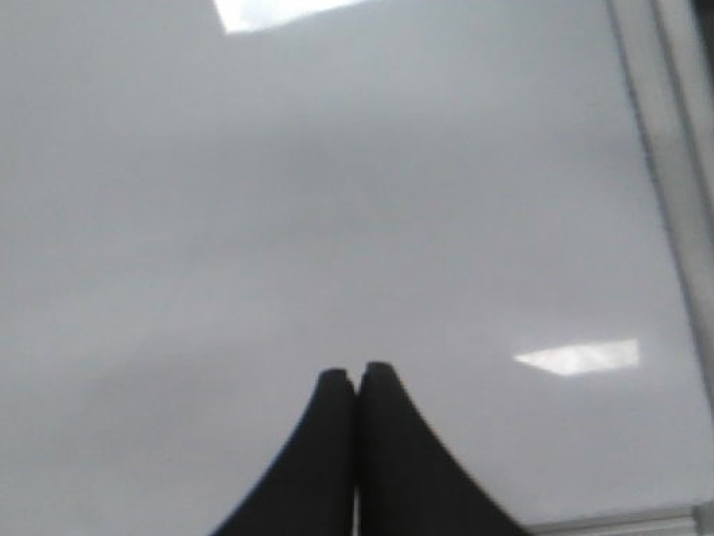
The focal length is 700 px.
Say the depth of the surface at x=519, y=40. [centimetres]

Close to 20.0 cm.

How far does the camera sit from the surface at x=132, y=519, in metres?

Maybe 0.209 m.

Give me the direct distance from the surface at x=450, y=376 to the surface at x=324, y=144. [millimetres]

About 77 mm, straight-line.

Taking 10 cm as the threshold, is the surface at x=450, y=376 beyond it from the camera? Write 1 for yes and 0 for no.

1

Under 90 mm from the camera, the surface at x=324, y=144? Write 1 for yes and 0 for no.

0

